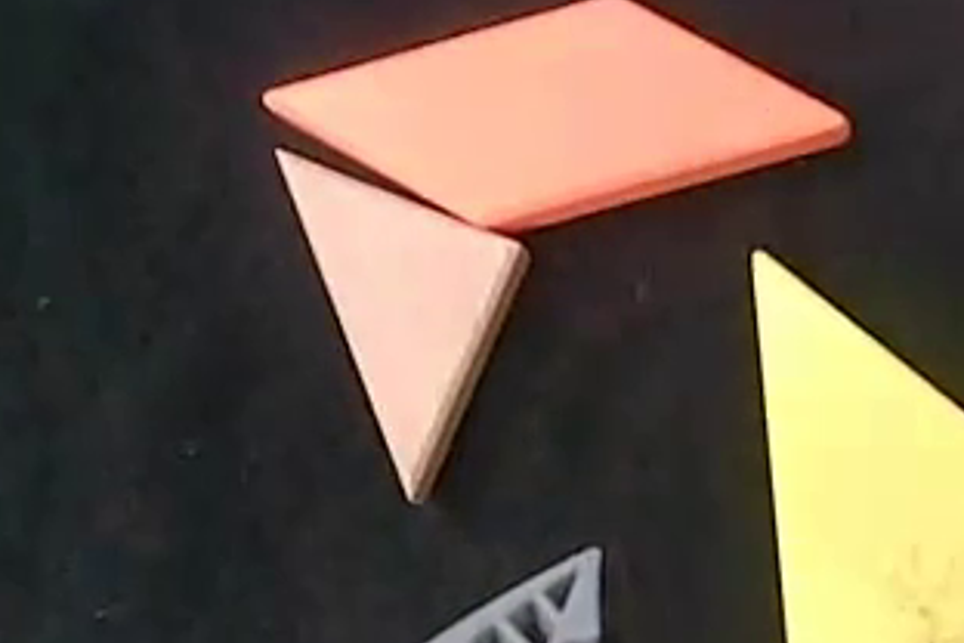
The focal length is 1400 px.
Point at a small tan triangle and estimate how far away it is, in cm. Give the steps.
Location: (418, 289)
Opposite edges: (340, 329), (525, 259)
Apparent size = √((525 - 340)² + (329 - 259)²) = 198 px
Physical size ≈ 2.6 cm
Distance = focal length × physical size / apparent size = 1400 × 2.6 / 198 = 18.4 cm
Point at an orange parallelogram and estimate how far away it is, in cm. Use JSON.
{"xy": [551, 109], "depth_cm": 18.0}
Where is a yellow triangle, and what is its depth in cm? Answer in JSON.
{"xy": [922, 585], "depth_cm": 17.0}
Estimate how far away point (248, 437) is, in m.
0.180
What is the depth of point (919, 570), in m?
0.170
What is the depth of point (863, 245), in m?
0.178
